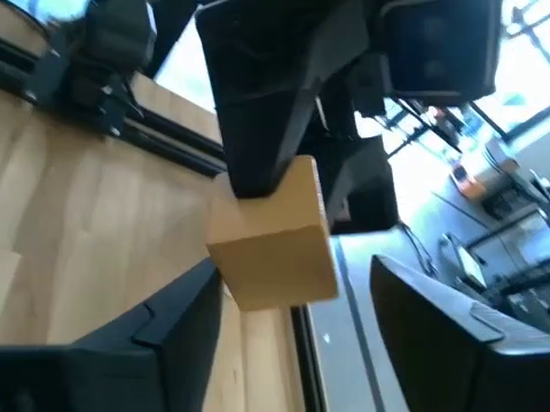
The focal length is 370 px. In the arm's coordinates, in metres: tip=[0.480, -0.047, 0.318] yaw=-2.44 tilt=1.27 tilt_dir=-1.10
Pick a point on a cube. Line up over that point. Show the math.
Cube: pixel (276, 238)
Where the gripper would land: (302, 269)
Error right in the picture ≈ -0.016 m
Error up in the picture ≈ -0.003 m
Picture right, in the arm's axes = (cos(yaw), sin(yaw)) = (cos(-2.44), sin(-2.44)) = (-0.764, -0.645)
Picture up, in the arm's axes = (-sin(yaw), cos(yaw)) = (0.645, -0.764)
Move = error right · picture right + error up · picture up = -0.016 · (-0.764, -0.645) + (-0.003) · (0.645, -0.764) = (0.010, 0.013) m
New position = tip + move = (0.480, -0.047) + (0.010, 0.013) = (0.490, -0.034) m
Length of the move = √(0.010² + 0.013²) = 0.016 m
Lined up before moving (within 0.02 m)? 0.016 < 0.02, so yes
